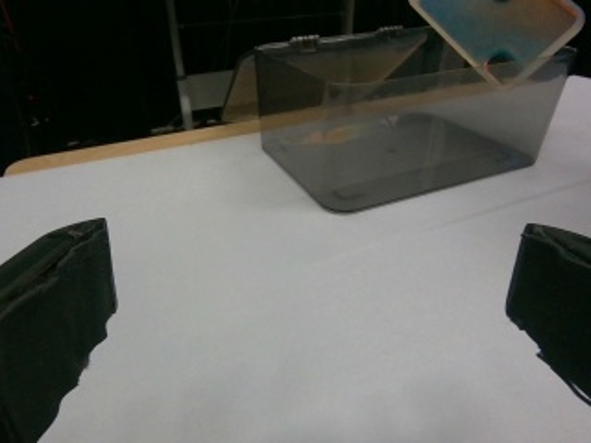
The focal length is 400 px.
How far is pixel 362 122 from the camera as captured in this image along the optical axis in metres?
0.276

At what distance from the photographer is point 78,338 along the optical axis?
0.240 feet

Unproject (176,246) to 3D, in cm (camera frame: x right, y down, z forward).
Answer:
(-8.5, 1.8, 28.1)

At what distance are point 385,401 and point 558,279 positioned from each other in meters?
0.126

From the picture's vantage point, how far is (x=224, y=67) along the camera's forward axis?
172.9 centimetres

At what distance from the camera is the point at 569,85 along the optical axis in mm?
599

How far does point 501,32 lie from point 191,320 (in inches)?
12.19

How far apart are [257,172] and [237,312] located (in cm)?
17.8

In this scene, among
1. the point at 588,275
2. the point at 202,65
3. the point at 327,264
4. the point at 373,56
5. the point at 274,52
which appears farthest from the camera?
the point at 202,65

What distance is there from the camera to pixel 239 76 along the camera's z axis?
0.431m

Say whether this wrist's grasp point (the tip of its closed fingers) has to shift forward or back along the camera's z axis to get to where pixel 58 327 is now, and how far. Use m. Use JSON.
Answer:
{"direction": "back", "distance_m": 0.047}

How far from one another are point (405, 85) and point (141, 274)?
216 millimetres

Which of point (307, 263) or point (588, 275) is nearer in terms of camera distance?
point (588, 275)

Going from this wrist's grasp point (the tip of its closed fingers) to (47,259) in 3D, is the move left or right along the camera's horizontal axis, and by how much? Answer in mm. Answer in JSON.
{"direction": "left", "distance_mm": 47}

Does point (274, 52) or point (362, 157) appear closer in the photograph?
point (362, 157)

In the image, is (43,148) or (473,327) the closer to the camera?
(473,327)

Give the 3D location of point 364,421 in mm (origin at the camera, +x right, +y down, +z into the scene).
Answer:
(30, 87, 176)

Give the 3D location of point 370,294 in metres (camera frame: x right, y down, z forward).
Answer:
(0.044, 0.043, 0.241)

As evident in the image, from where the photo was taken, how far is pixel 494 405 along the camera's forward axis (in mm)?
183

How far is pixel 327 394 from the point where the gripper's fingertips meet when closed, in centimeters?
10.4

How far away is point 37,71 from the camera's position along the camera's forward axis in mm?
1497

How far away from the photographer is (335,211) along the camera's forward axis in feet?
1.040

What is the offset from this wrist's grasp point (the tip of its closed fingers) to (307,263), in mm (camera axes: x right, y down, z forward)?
(4, 20, 151)

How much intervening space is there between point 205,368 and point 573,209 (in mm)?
299

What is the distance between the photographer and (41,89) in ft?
5.025

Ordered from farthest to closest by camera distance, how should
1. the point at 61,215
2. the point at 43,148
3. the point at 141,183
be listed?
the point at 43,148 > the point at 141,183 > the point at 61,215

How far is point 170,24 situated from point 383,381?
1.646 meters
